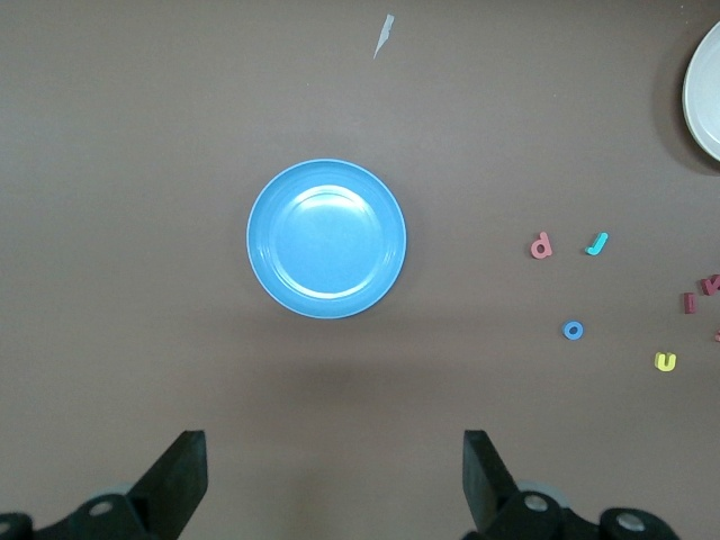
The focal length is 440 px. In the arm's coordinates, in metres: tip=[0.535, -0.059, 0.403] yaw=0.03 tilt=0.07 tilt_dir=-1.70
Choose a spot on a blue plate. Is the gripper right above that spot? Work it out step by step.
Blue plate: pixel (326, 224)
Spot straight below the gripper: (359, 273)
Offset right in the image: about -0.040 m
Offset up in the image: about 0.063 m
Image right, in the arm's axes = (cos(yaw), sin(yaw)) = (cos(0.03), sin(0.03)) = (1.000, 0.030)
Image up, in the arm's axes = (-sin(yaw), cos(yaw)) = (-0.030, 1.000)
Move = offset right * image right + offset up * image up = -0.040 * (1.000, 0.030) + 0.063 * (-0.030, 1.000) = (-0.042, 0.062) m
Goal = tip + move = (0.535, -0.059) + (-0.042, 0.062) = (0.493, 0.003) m
Distance to move = sqrt((-0.042)^2 + 0.062^2) = 0.075 m
Lined up (within 0.02 m)? 0.075 >= 0.02, so no
